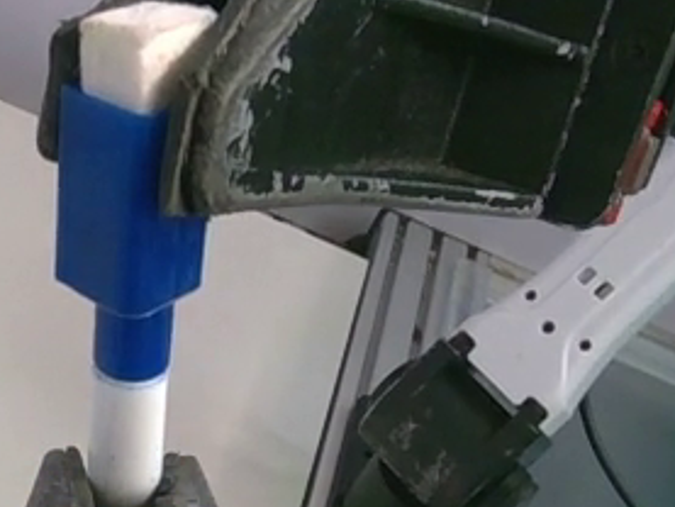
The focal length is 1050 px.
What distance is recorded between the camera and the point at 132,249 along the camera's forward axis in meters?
0.106

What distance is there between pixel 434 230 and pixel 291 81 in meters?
0.761

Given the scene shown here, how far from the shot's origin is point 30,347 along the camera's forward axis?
2.050 ft

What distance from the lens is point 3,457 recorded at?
559 millimetres

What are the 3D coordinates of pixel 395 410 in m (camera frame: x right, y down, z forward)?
(0.027, 0.079, 0.529)

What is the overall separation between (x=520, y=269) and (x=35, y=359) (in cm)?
41.9

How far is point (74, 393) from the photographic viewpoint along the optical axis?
61.1 cm

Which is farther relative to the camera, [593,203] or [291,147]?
[593,203]

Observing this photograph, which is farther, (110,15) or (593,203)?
(593,203)

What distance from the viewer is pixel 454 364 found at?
0.526 meters

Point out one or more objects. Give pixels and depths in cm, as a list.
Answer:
- pen [127,454]: 11.8 cm
- cap [123,220]: 10.5 cm

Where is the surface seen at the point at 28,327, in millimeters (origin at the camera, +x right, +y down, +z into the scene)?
(-194, 46, 635)

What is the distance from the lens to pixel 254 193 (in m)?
0.113

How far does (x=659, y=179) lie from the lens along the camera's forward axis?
526 mm

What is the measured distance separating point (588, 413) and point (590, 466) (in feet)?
0.134

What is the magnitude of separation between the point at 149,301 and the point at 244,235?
0.676 metres

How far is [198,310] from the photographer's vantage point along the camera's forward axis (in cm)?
70.6
